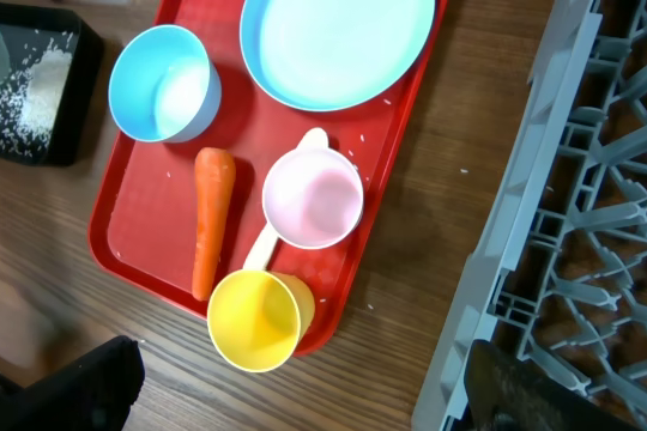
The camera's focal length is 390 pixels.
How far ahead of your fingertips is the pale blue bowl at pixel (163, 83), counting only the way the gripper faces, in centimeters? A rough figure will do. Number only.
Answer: 38
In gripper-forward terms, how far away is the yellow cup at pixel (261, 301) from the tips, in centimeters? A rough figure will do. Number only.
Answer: 22
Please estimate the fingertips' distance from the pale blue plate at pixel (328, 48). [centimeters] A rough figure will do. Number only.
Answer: 34
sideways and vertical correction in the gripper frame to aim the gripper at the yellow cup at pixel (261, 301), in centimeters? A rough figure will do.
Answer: left 4, down 15
